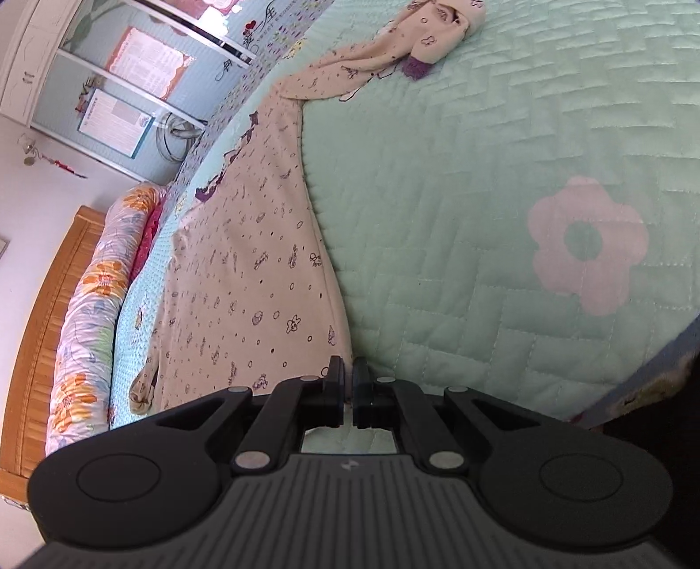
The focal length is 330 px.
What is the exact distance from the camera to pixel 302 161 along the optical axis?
310 millimetres

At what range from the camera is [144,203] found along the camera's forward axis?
55.95 inches

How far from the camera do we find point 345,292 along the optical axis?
7.41 inches

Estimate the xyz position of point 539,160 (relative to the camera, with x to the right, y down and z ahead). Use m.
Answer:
(0.086, -0.057, 0.124)

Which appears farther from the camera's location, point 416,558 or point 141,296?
point 141,296

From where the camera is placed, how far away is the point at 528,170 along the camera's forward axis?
127mm

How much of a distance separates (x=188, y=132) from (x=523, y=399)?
2792mm

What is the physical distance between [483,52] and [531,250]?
0.526ft

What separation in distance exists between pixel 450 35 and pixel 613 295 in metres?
0.209

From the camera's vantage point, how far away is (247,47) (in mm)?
1841

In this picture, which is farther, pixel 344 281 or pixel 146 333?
pixel 146 333

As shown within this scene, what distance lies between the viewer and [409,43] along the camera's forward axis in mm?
208

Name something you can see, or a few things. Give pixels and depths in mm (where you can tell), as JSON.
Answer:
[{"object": "purple cuff", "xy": [415, 66], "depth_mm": 205}, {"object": "rolled floral duvet", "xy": [90, 307], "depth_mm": 957}, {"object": "wooden headboard", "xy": [37, 334]}]

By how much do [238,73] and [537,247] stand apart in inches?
102.12

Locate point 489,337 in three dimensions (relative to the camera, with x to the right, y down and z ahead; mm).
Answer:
(55, 21, 120)

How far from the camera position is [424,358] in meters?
0.140

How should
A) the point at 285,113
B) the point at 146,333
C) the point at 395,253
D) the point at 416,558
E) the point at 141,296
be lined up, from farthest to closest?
the point at 141,296 > the point at 146,333 > the point at 285,113 > the point at 395,253 > the point at 416,558

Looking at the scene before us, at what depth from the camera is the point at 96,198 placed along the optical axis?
6.110 feet
